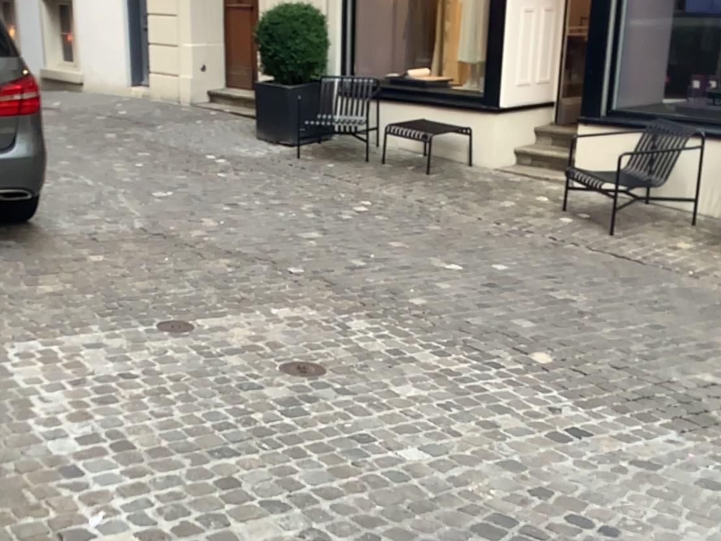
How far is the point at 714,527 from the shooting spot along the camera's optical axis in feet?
11.0

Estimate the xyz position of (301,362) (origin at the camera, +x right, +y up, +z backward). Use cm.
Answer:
(-26, -41, -453)

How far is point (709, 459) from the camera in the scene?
4.00 meters

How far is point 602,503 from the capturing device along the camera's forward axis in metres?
3.45

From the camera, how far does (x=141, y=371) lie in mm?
4178

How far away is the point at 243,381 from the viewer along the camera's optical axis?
4201 millimetres

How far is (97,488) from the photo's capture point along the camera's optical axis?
10.2 ft

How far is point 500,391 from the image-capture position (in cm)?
450

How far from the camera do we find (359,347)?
15.9ft

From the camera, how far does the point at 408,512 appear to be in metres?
3.19
